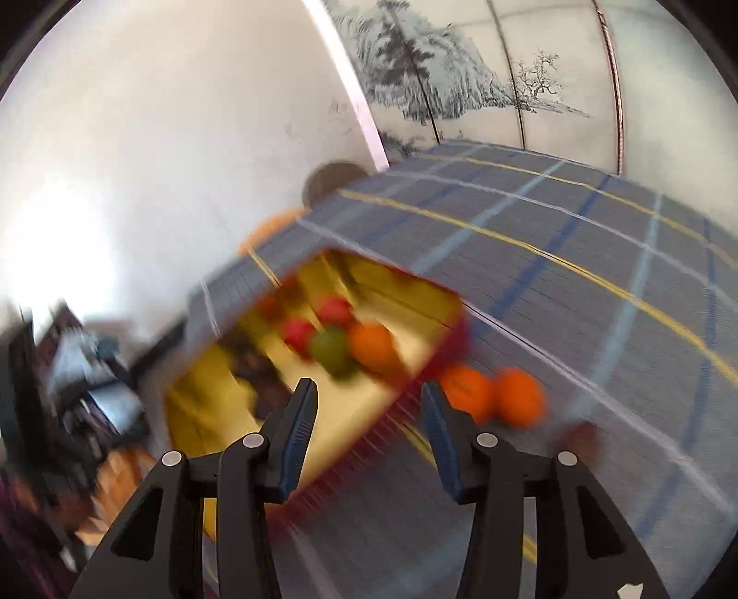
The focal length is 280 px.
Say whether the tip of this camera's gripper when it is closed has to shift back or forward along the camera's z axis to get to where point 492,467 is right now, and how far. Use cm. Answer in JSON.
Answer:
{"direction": "back", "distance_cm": 7.3}

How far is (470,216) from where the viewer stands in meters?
0.340

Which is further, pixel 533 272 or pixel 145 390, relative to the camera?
pixel 145 390

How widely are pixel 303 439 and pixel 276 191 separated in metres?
1.688

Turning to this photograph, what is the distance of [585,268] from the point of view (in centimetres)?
21.9

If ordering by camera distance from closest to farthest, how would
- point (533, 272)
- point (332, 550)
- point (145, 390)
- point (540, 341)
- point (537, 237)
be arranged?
point (332, 550)
point (540, 341)
point (533, 272)
point (537, 237)
point (145, 390)

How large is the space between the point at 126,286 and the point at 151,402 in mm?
717

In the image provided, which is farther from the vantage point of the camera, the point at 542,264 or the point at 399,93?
the point at 399,93

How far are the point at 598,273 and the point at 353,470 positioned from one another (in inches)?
11.05

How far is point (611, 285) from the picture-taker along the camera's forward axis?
19.4cm

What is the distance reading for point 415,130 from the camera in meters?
1.287

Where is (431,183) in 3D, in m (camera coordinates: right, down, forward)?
(0.112, -0.227, 0.451)

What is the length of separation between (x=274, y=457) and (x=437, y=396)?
5.8 centimetres

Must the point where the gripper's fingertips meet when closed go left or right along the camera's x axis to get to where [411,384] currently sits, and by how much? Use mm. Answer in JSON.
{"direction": "right", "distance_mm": 24}

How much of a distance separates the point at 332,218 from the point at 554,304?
37.4 cm

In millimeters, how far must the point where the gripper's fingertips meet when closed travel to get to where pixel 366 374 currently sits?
98

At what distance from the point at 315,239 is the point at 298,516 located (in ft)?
1.237

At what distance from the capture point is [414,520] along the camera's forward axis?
137 mm

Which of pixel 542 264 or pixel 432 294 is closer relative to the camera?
pixel 432 294

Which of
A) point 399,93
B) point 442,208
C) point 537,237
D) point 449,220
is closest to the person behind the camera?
point 537,237

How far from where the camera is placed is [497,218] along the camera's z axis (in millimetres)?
318

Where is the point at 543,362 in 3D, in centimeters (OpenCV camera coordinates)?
(12.9, 3.7, 17.9)

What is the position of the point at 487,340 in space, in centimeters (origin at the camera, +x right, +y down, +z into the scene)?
(9.4, 2.2, 21.0)

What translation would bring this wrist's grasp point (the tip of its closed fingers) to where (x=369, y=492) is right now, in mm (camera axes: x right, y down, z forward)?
(0, 81, 29)

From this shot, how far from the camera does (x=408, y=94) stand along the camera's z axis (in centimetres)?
111.9

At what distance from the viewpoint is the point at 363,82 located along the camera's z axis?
125.4 centimetres

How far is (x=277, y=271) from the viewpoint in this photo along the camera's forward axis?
0.398 m
